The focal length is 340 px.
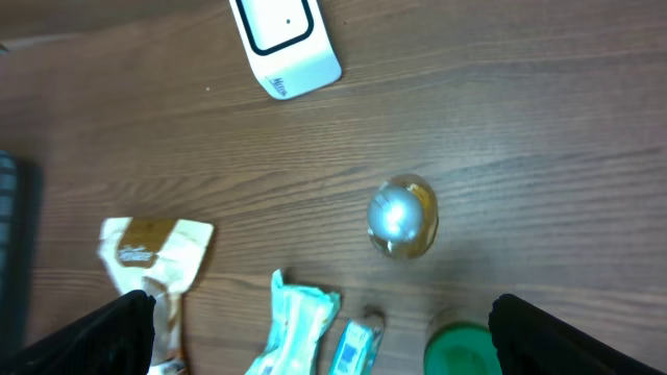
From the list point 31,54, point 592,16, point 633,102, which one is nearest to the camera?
point 633,102

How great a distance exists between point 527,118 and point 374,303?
23.8 cm

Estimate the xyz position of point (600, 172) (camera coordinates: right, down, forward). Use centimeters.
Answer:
(24.4, -1.2, 30.1)

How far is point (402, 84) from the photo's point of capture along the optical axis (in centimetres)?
37.3

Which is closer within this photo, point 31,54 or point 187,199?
point 187,199

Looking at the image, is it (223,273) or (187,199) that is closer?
(223,273)

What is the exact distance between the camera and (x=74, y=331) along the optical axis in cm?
6.9

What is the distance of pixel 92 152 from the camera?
1.653ft

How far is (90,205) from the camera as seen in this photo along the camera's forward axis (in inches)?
19.14

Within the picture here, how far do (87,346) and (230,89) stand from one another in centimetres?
41.6

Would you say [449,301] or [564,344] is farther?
[449,301]

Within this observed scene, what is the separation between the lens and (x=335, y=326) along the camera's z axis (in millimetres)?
350

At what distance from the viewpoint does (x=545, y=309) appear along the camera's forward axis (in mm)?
296

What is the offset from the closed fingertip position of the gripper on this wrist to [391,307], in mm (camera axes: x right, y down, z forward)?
(61, 87, 241)

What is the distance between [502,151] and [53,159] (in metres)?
0.637

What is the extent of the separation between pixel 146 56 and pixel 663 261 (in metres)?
0.650

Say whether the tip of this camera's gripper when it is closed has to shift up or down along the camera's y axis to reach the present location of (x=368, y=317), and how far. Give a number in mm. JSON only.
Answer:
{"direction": "down", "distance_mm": 89}

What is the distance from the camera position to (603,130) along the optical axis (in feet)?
1.005

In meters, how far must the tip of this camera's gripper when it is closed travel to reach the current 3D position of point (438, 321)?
0.265

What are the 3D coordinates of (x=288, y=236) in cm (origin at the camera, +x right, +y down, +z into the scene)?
(-4.8, 5.8, 38.4)

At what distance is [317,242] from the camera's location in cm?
37.2

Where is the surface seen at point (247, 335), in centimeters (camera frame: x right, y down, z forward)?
(-9.4, 16.9, 37.8)

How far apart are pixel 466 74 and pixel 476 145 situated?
3.08 inches

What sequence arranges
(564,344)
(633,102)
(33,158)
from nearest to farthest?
1. (564,344)
2. (633,102)
3. (33,158)

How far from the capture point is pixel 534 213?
0.312m

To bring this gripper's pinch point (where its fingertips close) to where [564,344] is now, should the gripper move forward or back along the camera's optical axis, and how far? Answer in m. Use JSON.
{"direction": "back", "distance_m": 0.028}

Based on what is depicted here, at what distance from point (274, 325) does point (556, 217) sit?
29.1 centimetres
